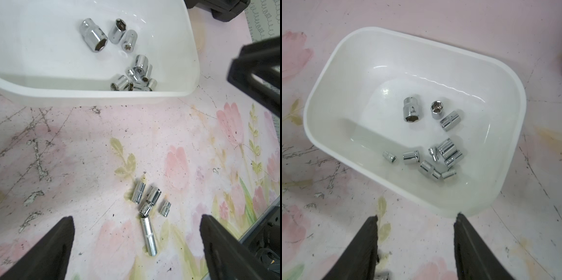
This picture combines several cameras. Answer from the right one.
Say how the jaws should travel, in their own frame, to arrive at the largest at (410, 109). Report lengths in cm.
Answer: left: 0.7 cm / up: 0.5 cm / forward: 17.2 cm
How much farther forward along the gripper's pointing direction is the box at (387, 119) than the fingertips?
a) 53.5 cm
b) 30.8 cm
c) 93.1 cm
d) 17.7 cm
Answer: d
By how much, and which way, is the box at (387, 119) off to the side of the gripper?
a) left: 4.4 cm
b) right: 4.4 cm
Answer: a
